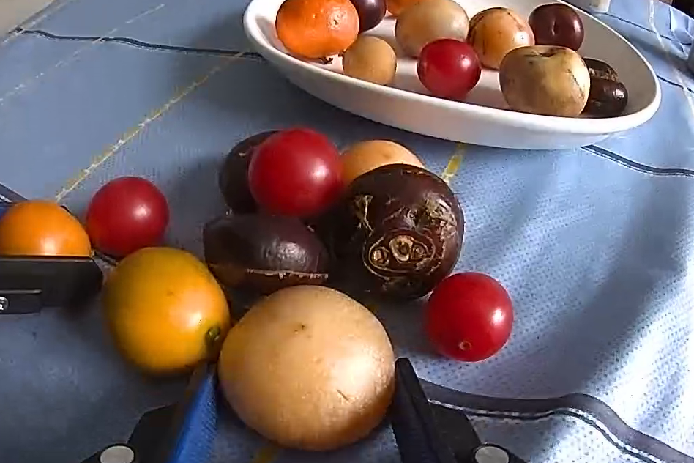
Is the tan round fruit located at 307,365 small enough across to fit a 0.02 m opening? no
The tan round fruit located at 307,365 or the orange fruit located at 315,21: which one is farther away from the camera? the orange fruit
